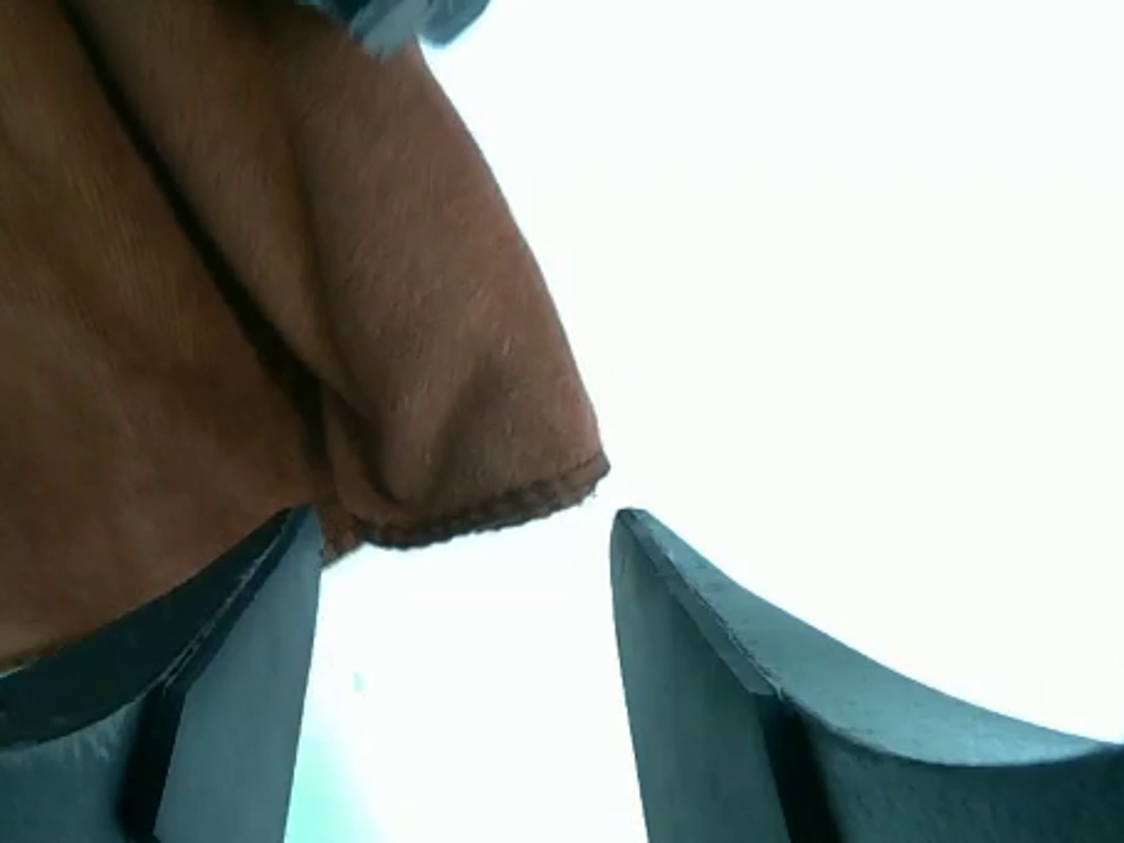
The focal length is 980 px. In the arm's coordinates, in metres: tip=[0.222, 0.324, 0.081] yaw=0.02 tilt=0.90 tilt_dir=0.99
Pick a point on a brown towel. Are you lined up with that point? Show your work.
Brown towel: at (75, 265)
Where the gripper would land if it went straight down: (279, 455)
Error right in the picture ~ -0.038 m
Error up in the picture ~ 0.040 m
Picture right, in the arm's axes = (cos(yaw), sin(yaw)) = (cos(0.02), sin(0.02)) = (1.000, 0.020)
Picture up, in the arm's axes = (-sin(yaw), cos(yaw)) = (-0.020, 1.000)
Move = error right * picture right + error up * picture up = -0.038 * (1.000, 0.020) + 0.040 * (-0.020, 1.000) = (-0.039, 0.039) m
New position = tip + move = (0.222, 0.324) + (-0.039, 0.039) = (0.183, 0.363) m
Length of the move = sqrt((-0.039)**2 + 0.039**2) = 0.055 m
Lined up (within 0.02 m)? 0.055 >= 0.02, so no
